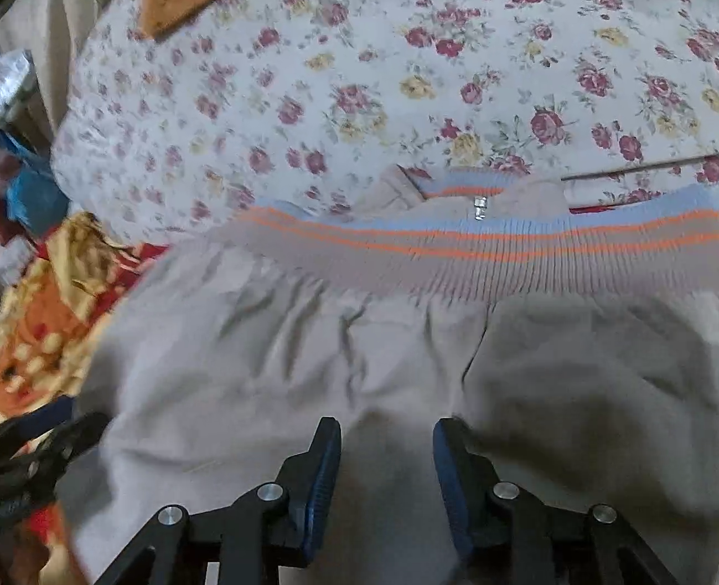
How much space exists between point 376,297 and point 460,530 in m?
0.11

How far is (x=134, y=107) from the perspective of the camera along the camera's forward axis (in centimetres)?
40.8

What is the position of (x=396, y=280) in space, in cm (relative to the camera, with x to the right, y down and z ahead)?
(1.7, -0.6, 16.1)

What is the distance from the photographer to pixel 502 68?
8.15 inches

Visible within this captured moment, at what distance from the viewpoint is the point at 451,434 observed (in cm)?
9.5

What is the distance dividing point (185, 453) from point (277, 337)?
6.7 centimetres

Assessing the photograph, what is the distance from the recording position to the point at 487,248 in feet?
0.50

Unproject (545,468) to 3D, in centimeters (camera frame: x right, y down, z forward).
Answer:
(5.9, 5.5, 8.7)

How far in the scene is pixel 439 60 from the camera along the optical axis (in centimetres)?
22.6

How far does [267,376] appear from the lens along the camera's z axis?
13.9 cm

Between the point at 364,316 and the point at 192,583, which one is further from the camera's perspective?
the point at 364,316

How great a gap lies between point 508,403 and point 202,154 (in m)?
0.40

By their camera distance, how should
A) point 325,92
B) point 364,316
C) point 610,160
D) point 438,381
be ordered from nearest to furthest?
point 438,381
point 364,316
point 610,160
point 325,92

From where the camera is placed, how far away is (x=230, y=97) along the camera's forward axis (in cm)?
31.9

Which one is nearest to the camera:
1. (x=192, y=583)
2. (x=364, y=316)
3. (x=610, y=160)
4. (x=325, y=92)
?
(x=192, y=583)

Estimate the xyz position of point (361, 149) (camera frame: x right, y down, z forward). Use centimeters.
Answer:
(0.0, -12.2, 27.2)

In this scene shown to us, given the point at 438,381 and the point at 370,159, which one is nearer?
the point at 438,381

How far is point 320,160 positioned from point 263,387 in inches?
8.72

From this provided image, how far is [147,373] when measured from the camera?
5.90 inches

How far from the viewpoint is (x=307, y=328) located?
154mm

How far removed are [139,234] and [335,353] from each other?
18.62 inches

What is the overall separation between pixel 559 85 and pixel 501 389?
0.769 feet
